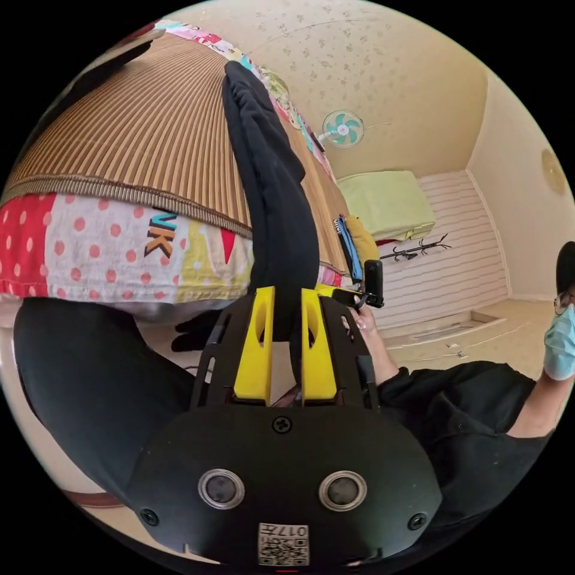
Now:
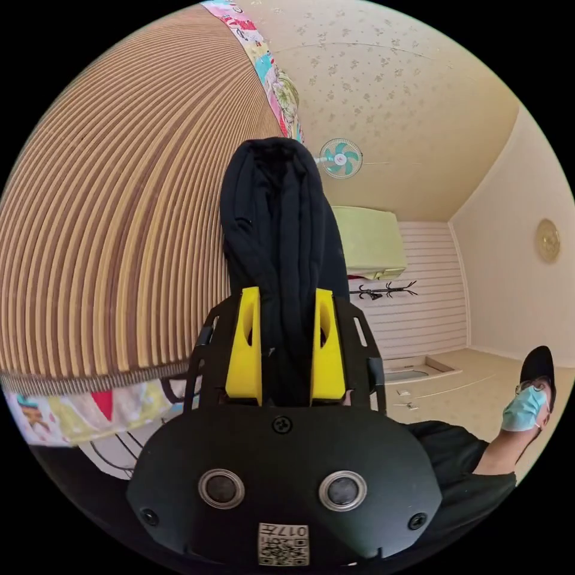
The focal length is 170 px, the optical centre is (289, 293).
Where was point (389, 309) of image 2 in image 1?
[427, 267]
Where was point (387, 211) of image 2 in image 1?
[404, 170]
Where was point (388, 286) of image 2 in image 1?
[421, 243]
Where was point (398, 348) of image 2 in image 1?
[443, 306]
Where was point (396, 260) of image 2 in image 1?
[423, 216]
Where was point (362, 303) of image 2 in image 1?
[399, 266]
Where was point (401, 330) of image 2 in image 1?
[442, 287]
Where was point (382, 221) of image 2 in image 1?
[400, 180]
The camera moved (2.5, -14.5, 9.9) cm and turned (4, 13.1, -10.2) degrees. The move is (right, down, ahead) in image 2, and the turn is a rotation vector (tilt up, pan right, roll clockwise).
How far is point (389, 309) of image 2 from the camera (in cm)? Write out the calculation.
In image 1: (427, 267)
Lens distortion: too large to triangulate
Estimated depth ≈ 225.1 cm
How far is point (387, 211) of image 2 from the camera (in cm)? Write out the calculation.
In image 1: (404, 170)
Lens distortion: too large to triangulate
Estimated depth ≈ 207.9 cm
